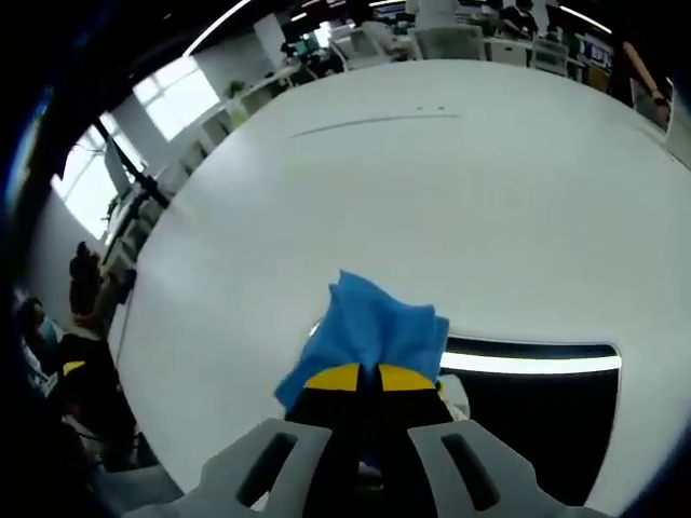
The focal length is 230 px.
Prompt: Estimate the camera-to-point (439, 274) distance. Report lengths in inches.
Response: Point (439, 274) sits about 6.0 inches away.

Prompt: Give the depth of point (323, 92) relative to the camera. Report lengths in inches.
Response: Close to 21.6 inches.

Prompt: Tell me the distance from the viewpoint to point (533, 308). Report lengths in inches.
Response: Looks like 4.6 inches.

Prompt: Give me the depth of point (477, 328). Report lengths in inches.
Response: Estimated at 5.0 inches.

